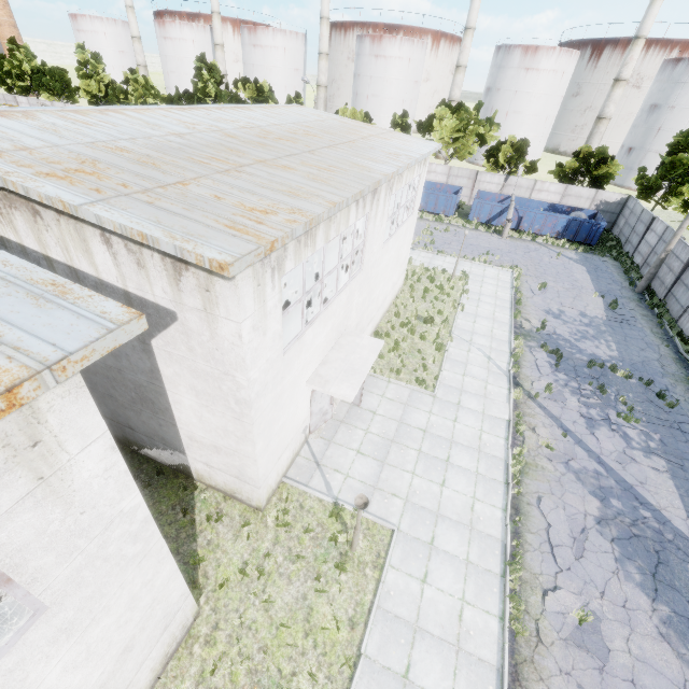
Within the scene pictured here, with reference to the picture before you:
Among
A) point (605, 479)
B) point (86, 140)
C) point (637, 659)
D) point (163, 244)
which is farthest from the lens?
point (605, 479)

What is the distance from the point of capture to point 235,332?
247 inches

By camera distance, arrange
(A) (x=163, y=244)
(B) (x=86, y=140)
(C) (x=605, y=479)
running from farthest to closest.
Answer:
(C) (x=605, y=479) → (B) (x=86, y=140) → (A) (x=163, y=244)

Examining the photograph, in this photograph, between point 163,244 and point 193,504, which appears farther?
point 193,504

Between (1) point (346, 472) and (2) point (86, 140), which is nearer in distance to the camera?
(2) point (86, 140)

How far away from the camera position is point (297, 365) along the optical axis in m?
9.25

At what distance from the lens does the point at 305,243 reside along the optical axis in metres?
7.52

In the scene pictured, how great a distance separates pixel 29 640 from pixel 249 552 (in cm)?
581

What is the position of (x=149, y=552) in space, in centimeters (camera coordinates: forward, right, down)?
(558, -317, 338)

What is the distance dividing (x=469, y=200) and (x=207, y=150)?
3833cm

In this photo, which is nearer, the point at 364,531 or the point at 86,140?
the point at 86,140

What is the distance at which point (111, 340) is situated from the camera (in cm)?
334

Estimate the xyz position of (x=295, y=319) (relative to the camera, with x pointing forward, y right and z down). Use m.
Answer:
(18.17, -2.58, -1.33)

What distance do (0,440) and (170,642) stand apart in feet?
22.2

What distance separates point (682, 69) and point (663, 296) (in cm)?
5190

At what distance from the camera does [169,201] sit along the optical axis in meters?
5.92

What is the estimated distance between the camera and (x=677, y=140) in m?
31.6

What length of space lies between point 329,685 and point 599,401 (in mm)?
14782

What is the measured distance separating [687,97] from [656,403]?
206ft

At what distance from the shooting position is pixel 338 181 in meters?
8.86

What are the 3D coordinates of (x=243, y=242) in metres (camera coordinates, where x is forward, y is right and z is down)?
(5.26, -1.54, -1.55)

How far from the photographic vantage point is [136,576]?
17.9 feet

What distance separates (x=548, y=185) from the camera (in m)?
36.8
